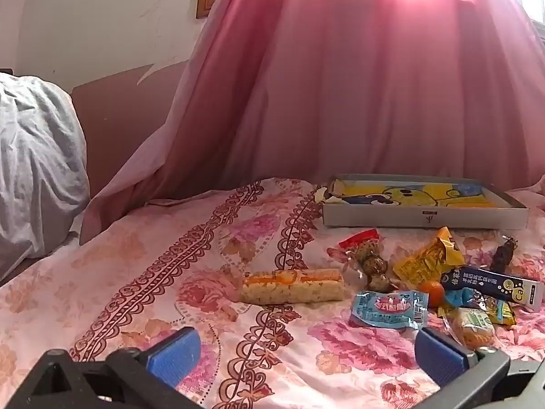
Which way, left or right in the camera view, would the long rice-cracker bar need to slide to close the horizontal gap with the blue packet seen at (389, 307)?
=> right
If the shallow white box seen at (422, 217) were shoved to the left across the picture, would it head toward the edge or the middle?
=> the middle
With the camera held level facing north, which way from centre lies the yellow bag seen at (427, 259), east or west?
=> east
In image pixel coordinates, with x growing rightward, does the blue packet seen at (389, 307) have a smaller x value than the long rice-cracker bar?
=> no
